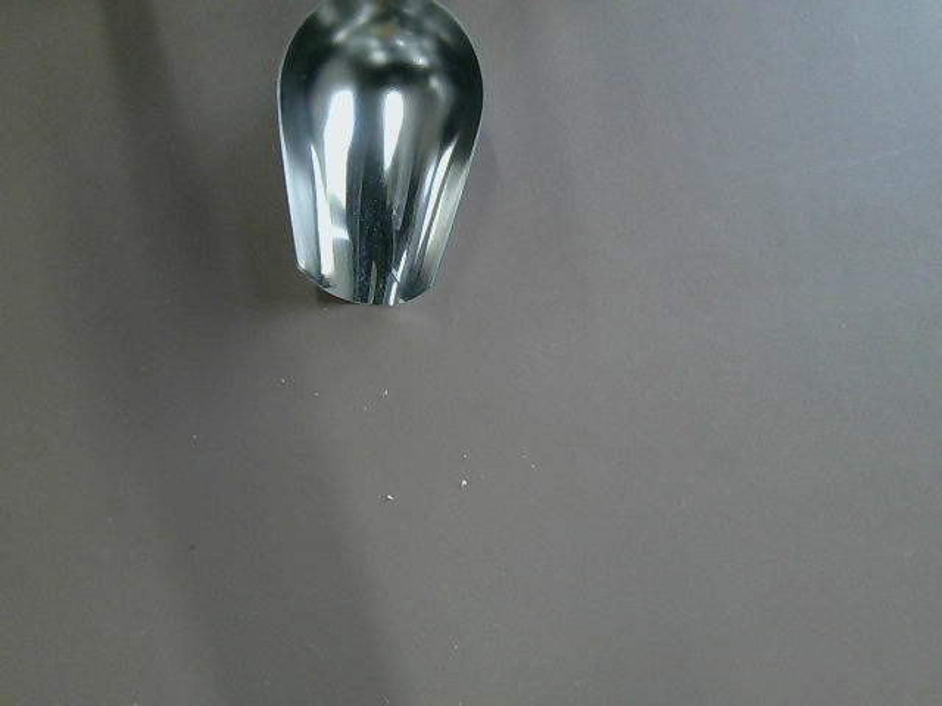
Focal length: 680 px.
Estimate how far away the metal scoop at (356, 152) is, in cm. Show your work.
Physical size ≈ 9.0 cm
Endpoints: (283, 152), (471, 152)
Apparent size = 471 − 283 = 188 px
Depth = focal length × physical size / apparent size = 680 × 9.0 / 188 = 32.6 cm
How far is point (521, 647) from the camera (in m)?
0.362
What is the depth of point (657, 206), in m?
0.361
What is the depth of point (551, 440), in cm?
36.1
